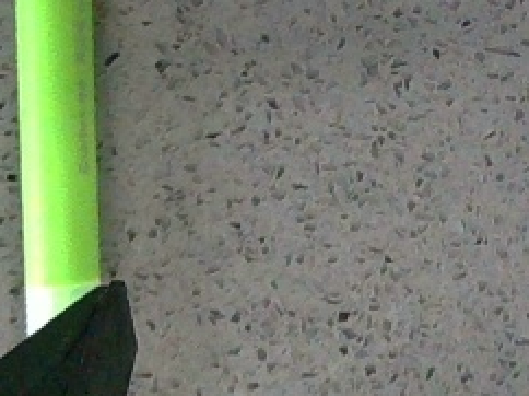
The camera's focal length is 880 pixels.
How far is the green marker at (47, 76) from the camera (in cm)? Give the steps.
Physical span ≈ 1.5 cm
Opposite edges: (19, 77), (93, 75)
Span in the image = sqrt((93 - 19)^2 + (77 - 75)^2) = 74 px
Distance = focal length * physical span / span in the image = 880 * 1.5 / 74 = 17.8 cm
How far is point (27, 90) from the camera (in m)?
0.186
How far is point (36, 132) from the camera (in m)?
0.185
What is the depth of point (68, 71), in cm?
18.7
